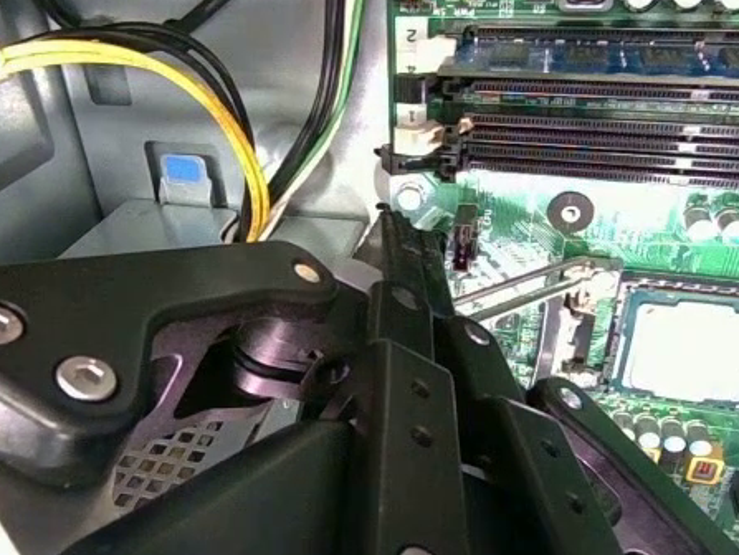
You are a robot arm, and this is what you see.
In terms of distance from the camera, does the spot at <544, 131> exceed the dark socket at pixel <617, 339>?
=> no
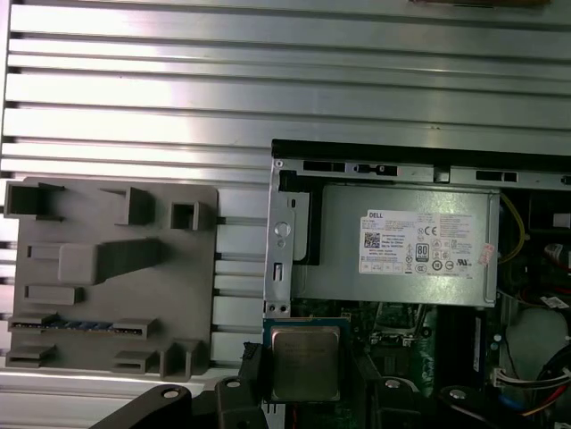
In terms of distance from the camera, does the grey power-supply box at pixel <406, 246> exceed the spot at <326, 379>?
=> yes
